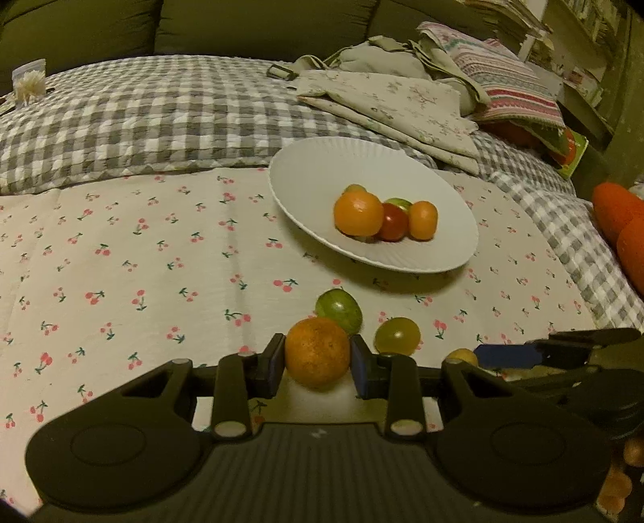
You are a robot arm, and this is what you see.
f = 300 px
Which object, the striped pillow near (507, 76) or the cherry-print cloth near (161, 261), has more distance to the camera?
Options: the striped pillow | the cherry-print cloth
the striped pillow
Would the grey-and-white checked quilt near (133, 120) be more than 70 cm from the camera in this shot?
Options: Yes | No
No
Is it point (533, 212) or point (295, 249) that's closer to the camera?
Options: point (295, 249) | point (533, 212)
point (295, 249)
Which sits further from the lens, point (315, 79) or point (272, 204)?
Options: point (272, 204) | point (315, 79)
point (315, 79)
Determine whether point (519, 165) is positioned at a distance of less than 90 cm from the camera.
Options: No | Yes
Yes
